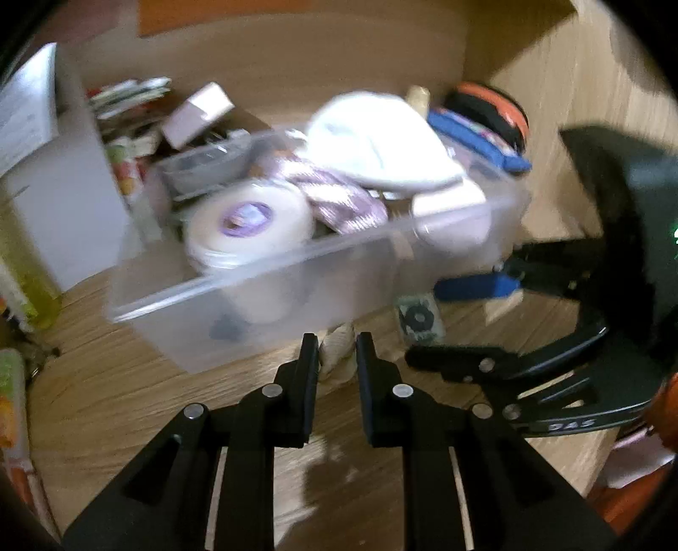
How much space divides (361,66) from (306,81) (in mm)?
89

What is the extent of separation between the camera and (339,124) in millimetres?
147

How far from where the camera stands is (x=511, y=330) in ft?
0.523

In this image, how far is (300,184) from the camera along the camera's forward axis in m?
0.138

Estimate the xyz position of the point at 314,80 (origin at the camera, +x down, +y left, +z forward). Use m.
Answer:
(-0.262, 0.033, 0.280)

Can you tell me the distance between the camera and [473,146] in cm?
29.8

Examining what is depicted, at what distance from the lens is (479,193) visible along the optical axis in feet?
0.550

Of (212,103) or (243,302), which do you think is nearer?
(243,302)

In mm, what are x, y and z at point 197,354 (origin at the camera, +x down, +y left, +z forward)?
(43, 75, 119)

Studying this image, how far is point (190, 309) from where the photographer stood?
9.1 centimetres

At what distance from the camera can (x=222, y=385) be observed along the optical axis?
0.130 m

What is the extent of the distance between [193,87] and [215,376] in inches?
12.07

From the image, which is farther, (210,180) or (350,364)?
(210,180)

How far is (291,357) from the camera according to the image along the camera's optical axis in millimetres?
147

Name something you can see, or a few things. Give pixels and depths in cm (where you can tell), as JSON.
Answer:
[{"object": "clear plastic bin", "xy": [263, 271]}, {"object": "small cream seashell", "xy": [337, 346], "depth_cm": 12.7}]

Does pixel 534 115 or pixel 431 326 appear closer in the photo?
pixel 431 326

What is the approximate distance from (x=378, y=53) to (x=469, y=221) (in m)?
0.332

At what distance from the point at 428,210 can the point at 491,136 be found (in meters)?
0.253
